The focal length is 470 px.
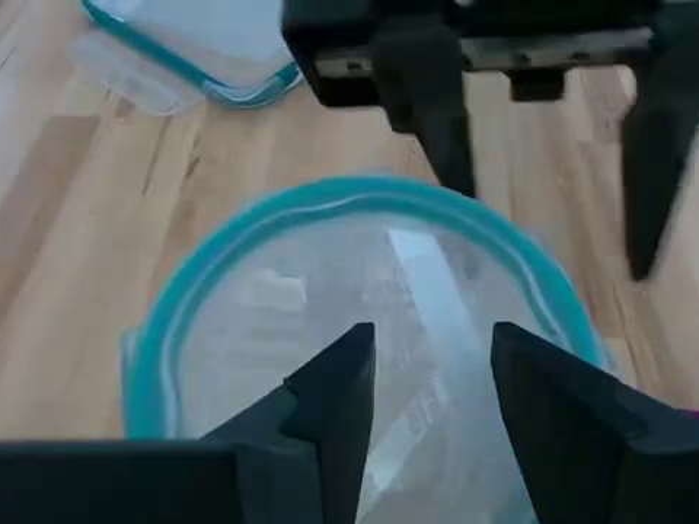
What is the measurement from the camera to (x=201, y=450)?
3.5cm

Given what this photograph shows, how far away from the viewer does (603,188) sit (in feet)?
0.806

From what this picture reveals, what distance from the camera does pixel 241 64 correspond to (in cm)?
30.4

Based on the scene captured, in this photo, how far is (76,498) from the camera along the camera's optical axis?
0.037m

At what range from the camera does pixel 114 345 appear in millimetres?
214

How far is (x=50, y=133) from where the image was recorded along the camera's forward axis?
28.6cm

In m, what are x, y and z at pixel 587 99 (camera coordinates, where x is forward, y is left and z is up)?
(0.286, -0.151, 0.103)

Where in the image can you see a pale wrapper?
(418, 297)

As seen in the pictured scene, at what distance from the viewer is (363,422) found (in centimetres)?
8.8

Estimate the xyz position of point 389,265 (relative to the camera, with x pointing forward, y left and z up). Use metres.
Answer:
(0.161, -0.014, -0.001)

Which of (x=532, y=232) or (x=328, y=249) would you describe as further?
(x=532, y=232)

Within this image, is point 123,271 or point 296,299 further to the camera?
point 123,271

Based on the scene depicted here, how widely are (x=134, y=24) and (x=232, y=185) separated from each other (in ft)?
0.509

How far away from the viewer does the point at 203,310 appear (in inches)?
6.05

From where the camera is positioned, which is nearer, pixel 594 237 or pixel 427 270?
pixel 427 270

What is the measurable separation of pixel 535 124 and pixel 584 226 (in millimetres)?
77

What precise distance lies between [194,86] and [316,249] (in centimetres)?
19.3
